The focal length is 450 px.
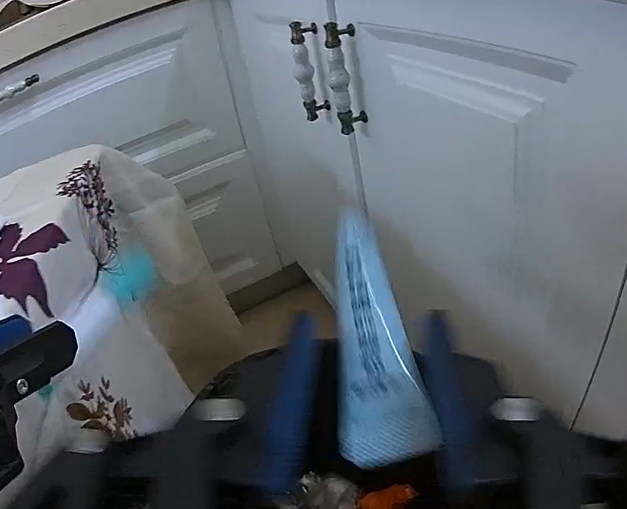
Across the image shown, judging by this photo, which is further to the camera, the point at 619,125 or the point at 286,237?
the point at 286,237

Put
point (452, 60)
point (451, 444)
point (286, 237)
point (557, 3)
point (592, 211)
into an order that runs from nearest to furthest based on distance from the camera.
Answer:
point (451, 444)
point (557, 3)
point (592, 211)
point (452, 60)
point (286, 237)

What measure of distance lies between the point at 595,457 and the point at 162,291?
1.847 feet

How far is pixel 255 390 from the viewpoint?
0.09 meters

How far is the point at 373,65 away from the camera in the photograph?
0.40 m

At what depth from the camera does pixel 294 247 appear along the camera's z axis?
103.4cm

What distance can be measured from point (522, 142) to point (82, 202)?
373 mm

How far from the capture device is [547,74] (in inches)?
8.91

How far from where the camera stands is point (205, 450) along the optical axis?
0.07m

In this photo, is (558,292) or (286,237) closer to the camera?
(558,292)

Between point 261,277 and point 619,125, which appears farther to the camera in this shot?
point 261,277

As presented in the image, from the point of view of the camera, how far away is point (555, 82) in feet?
0.73

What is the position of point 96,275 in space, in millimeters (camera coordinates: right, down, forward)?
(-195, 22, 374)

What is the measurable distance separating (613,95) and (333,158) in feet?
1.37

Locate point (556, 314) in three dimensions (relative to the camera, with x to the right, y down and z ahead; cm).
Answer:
(18.5, 5.0, 31.3)

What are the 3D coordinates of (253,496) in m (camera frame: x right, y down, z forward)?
(-0.011, 0.042, 0.070)

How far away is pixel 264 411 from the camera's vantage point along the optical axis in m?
0.09

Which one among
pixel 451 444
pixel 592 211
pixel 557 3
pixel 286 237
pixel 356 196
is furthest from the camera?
pixel 286 237

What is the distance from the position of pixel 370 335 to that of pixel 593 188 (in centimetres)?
19.8

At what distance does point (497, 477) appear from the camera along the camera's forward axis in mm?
65

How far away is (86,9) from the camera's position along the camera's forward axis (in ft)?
2.00

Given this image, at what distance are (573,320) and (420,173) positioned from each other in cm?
19.5

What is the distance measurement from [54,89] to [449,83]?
679 millimetres
